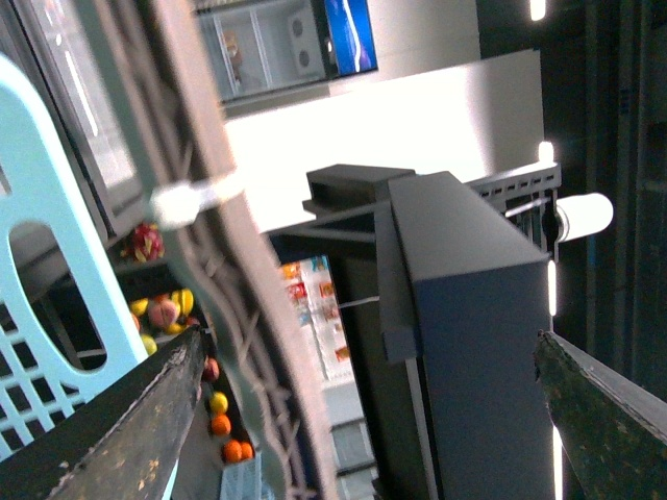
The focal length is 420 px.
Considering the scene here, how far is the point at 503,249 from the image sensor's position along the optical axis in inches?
13.01

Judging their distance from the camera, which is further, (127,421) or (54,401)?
(54,401)

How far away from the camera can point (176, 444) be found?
86 millimetres

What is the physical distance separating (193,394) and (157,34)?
7.5 centimetres

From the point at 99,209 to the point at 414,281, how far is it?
0.636m

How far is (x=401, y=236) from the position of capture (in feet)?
1.342

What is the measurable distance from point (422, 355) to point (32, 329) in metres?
0.273

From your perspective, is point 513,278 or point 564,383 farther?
point 513,278

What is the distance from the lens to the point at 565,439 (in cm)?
8.8

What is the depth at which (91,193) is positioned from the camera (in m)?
0.713

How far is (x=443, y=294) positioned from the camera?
0.312 meters

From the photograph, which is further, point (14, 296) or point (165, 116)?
point (14, 296)

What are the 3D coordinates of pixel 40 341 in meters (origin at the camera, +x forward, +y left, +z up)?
(0.260, 0.185, -0.055)

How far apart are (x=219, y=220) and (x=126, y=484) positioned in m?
0.051

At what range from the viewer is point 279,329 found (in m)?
0.098

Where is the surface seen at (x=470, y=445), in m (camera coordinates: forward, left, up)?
(0.357, -0.119, -0.165)

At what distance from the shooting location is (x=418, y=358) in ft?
1.138

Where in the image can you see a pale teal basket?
[42, 260]
